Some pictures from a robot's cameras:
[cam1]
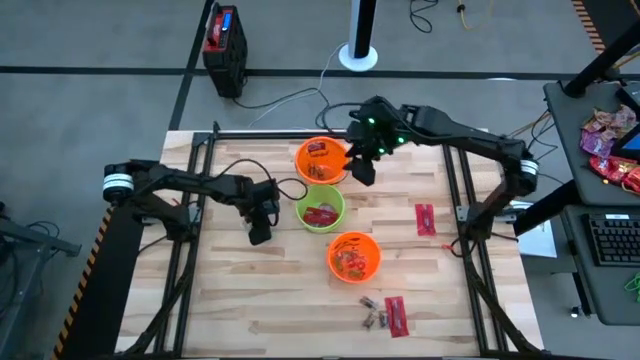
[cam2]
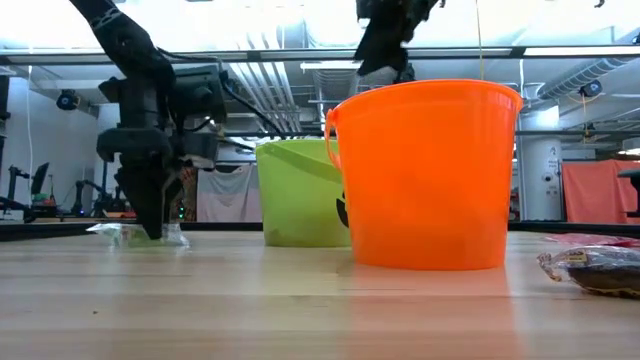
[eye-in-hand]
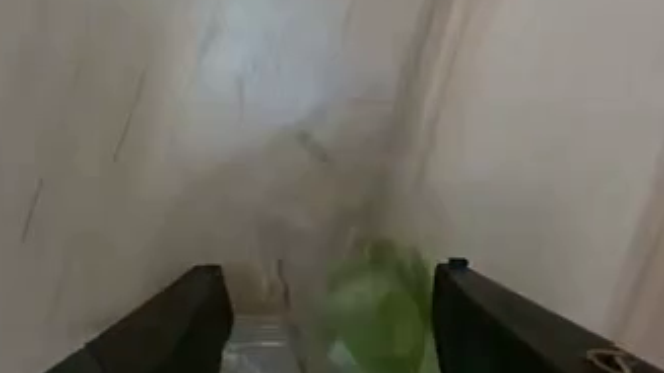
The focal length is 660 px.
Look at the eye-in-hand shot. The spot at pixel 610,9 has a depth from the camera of 123 millimeters.
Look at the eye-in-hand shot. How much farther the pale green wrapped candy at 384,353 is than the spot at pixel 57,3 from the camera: 26 millimeters.
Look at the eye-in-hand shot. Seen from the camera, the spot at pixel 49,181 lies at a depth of 95 millimeters.
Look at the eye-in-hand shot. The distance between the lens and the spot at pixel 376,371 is 117 millimeters.
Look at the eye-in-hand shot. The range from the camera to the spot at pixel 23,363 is 98 millimeters.
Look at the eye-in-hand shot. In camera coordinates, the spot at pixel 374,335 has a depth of 116 millimeters.
